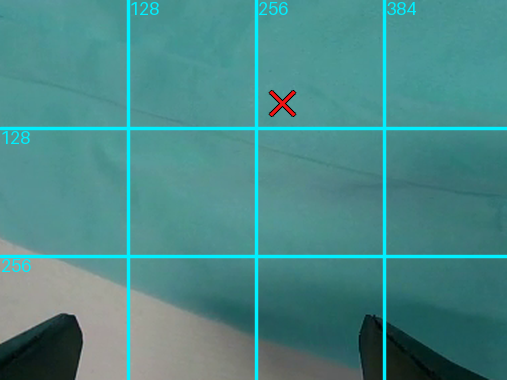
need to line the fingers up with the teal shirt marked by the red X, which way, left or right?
right
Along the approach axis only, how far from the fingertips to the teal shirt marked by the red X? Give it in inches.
3.5
